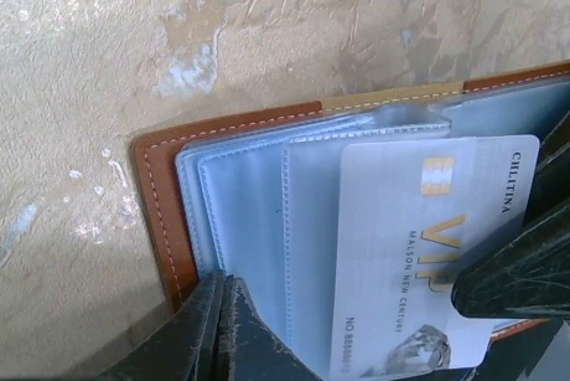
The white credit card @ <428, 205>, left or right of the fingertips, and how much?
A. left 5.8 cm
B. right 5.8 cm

B

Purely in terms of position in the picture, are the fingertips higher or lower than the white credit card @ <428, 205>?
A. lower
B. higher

A

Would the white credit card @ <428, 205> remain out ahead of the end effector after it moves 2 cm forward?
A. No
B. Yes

A

